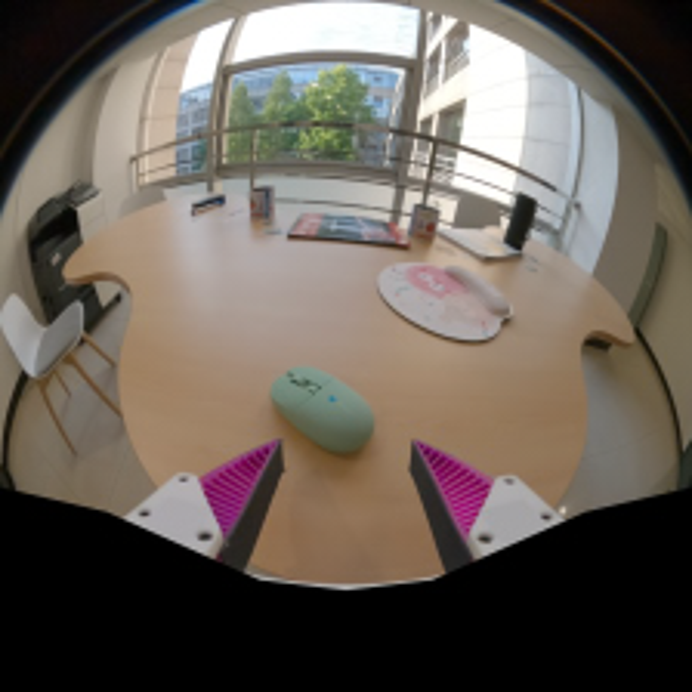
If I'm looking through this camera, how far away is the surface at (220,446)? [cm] About 20.8 cm from the camera.
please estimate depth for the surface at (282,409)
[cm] Around 23.0 cm.
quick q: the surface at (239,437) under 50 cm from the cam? yes
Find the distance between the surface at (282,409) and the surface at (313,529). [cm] Estimated: 10.8 cm.
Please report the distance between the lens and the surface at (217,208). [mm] Maybe 758 mm.
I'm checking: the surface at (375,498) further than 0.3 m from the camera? no
